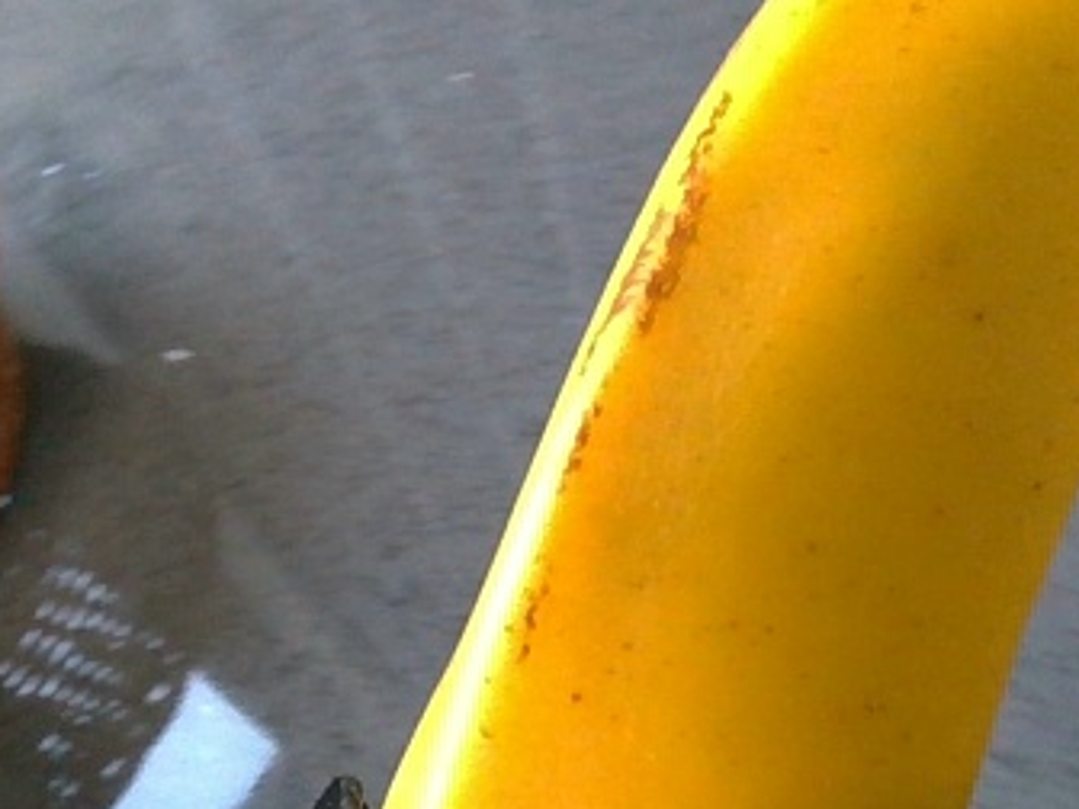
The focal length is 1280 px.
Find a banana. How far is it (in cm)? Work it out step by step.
Location: (679, 800)
Edges: (566, 379), (1049, 563)
Size in the image = sqrt((1049 - 566)^2 + (563 - 379)^2) = 517 px
Physical size: about 2.9 cm
Depth = focal length * physical size / size in the image = 1280 * 2.9 / 517 = 7.2 cm
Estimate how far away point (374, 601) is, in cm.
31.9
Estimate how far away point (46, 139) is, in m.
0.461
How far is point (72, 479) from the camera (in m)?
0.366
